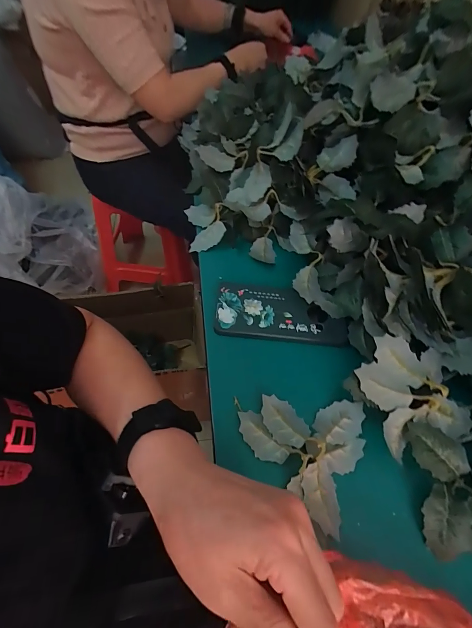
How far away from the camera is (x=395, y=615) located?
0.22 m

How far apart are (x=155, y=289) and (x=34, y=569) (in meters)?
0.77

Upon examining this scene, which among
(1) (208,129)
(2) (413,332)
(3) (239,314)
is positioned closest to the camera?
(2) (413,332)

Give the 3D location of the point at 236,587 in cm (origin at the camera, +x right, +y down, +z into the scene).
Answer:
(0.0, 13.7, 15.7)

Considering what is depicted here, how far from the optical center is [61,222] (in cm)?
118.3

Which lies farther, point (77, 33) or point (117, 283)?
point (117, 283)

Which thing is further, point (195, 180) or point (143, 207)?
point (143, 207)

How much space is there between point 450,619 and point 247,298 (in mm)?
325

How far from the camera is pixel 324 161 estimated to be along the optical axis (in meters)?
0.42

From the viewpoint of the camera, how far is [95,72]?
67.7 centimetres

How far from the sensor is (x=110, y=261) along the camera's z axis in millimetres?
1209

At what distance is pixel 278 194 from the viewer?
0.46 m

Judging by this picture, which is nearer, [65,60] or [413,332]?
[413,332]

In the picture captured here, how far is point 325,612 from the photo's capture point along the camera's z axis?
148 mm

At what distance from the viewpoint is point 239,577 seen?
0.518ft

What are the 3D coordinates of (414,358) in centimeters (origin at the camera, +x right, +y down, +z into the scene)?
(18.2, 4.5, 31.8)

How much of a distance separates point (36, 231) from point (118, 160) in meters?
0.48

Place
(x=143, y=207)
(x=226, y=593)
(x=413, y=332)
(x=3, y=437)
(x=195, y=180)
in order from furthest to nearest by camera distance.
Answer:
1. (x=143, y=207)
2. (x=195, y=180)
3. (x=413, y=332)
4. (x=3, y=437)
5. (x=226, y=593)

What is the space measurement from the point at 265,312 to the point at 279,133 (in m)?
0.26

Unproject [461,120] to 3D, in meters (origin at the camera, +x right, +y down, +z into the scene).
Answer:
(0.261, -0.225, 0.363)

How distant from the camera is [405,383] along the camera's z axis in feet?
1.01

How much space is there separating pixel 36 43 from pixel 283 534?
0.99 m

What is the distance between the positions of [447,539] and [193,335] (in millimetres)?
967
